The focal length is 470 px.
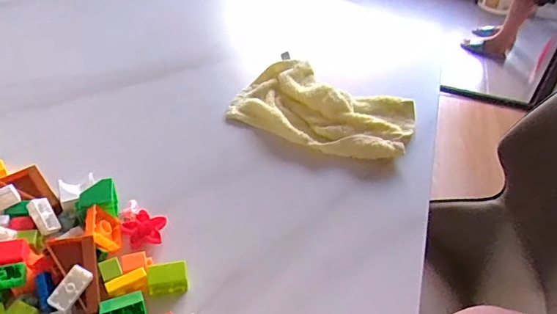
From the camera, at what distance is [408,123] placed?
590 millimetres

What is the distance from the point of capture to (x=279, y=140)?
542 millimetres

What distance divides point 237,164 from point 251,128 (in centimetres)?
6.7

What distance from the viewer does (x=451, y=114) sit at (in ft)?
7.83

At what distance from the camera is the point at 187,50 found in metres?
0.69

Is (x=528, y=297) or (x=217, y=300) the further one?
(x=528, y=297)

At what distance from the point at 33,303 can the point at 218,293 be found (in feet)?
0.47

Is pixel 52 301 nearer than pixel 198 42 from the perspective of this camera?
Yes

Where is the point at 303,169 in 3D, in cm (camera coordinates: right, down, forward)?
(2.8, 1.4, 51.7)

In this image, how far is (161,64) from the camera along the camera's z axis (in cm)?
66.1

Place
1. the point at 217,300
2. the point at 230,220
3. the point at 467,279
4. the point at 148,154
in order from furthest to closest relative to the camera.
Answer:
the point at 467,279 → the point at 148,154 → the point at 230,220 → the point at 217,300

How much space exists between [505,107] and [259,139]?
1.81 m

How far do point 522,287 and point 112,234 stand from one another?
2.123 ft

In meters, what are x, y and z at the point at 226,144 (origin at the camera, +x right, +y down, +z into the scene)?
(-0.060, -0.015, 0.531)

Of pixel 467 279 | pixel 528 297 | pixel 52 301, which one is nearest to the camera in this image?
pixel 52 301

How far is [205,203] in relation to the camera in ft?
1.53

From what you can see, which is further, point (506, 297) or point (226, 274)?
point (506, 297)

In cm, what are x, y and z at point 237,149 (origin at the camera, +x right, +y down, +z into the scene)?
(-4.6, -0.9, 52.5)

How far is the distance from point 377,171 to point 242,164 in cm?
14.8

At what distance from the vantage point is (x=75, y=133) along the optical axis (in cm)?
56.7

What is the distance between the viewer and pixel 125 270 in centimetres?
38.3

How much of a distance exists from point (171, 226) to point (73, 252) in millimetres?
92

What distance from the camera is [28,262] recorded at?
38.0 cm
